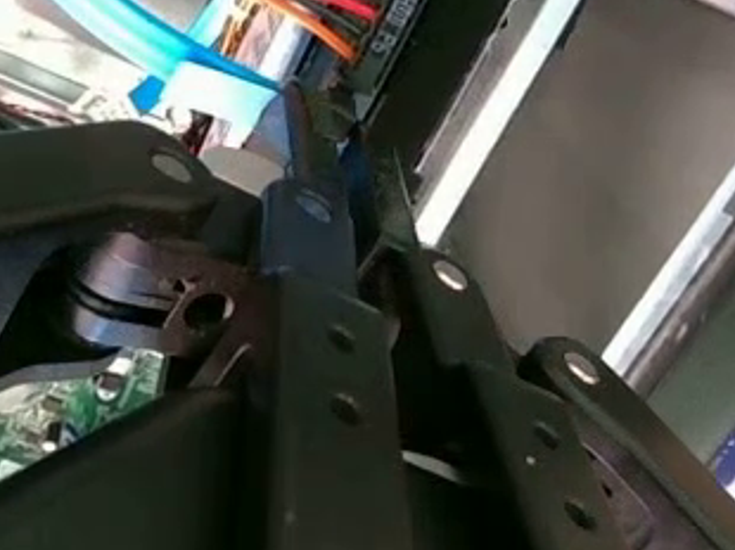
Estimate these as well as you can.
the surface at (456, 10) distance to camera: 16.2 cm
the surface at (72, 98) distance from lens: 31.0 cm
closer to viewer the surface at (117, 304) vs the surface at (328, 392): the surface at (328, 392)
